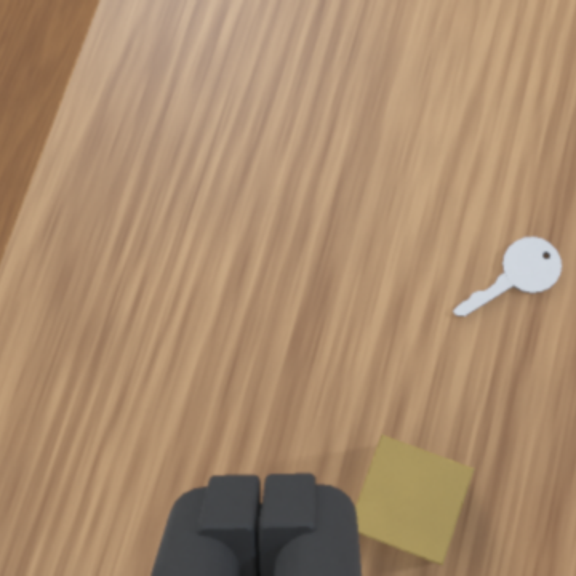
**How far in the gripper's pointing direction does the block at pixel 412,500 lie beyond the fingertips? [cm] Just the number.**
17.6

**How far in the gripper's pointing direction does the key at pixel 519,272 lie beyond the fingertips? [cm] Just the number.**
25.7

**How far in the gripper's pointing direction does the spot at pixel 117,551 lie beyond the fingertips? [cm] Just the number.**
20.9

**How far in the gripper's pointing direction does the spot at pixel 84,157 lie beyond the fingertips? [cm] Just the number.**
31.2

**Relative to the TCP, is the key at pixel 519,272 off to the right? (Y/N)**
Y

